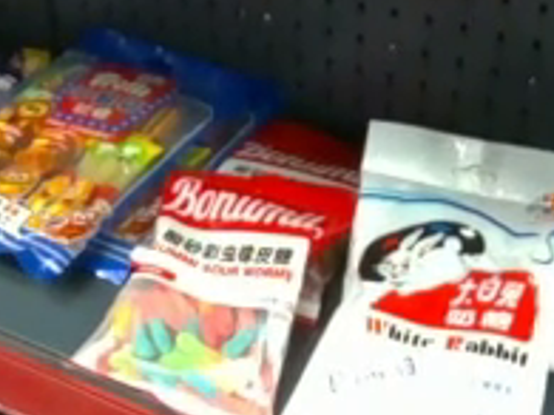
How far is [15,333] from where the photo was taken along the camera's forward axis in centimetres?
55.5

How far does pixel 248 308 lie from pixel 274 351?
0.105 feet

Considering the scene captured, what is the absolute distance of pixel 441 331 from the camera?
50.6 centimetres

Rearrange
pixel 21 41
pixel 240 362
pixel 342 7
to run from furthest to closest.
pixel 21 41
pixel 342 7
pixel 240 362

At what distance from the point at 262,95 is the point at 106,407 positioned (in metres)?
0.292

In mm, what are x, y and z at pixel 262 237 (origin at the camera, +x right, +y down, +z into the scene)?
(-8, 20, 554)

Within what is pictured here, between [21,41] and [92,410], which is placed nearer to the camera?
[92,410]

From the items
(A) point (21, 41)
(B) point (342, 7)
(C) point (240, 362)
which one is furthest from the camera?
(A) point (21, 41)

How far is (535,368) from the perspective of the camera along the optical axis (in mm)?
490

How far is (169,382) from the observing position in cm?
51.2

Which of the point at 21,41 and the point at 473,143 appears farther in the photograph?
the point at 21,41

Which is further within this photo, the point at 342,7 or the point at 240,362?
the point at 342,7

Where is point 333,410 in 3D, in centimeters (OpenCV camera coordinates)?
(3.1, 11.0, 49.0)

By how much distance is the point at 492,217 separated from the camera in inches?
21.99

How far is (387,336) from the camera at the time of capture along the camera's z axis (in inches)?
19.96

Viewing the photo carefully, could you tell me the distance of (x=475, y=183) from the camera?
1.894 ft

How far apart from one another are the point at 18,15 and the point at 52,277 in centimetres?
33.7

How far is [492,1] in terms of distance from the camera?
0.611 metres

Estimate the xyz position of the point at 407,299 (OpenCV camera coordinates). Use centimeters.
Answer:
(7.3, 5.3, 51.9)

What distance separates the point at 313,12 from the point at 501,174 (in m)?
0.190

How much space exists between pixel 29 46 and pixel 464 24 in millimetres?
397

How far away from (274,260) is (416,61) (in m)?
0.201

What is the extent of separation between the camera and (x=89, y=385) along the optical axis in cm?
52.7
